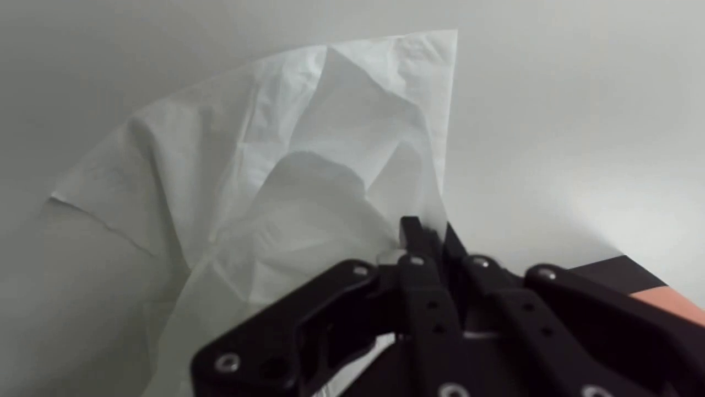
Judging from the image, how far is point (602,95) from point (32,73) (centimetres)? about 29.2 cm
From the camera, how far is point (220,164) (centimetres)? about 19.8 cm
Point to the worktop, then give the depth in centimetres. (556,132), 24.8 cm
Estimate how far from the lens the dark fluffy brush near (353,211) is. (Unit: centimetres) no dark fluffy brush in this image
